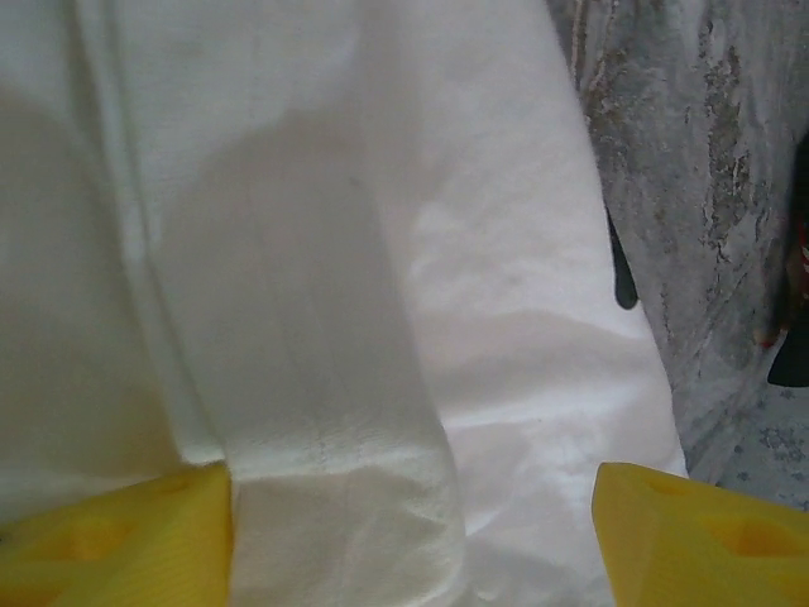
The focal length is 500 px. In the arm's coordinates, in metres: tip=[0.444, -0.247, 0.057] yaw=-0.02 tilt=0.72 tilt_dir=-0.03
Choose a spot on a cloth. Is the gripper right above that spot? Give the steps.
Cloth: pixel (341, 506)
Where the gripper would land: (382, 460)
Error right in the image ~ -0.009 m
Error up in the image ~ -0.010 m
Image right, in the arm's axes = (cos(yaw), sin(yaw)) = (cos(-0.02), sin(-0.02)) = (1.000, -0.020)
Image up, in the arm's axes = (-sin(yaw), cos(yaw)) = (0.020, 1.000)
Move = error right * image right + error up * image up = -0.009 * (1.000, -0.020) + (-0.010) * (0.020, 1.000) = (-0.009, -0.010) m
Goal = tip + move = (0.444, -0.247) + (-0.009, -0.010) = (0.435, -0.257) m
Length of the move = sqrt((-0.009)**2 + (-0.010)**2) = 0.013 m
Lined up (within 0.02 m)? 0.013 < 0.02, so yes
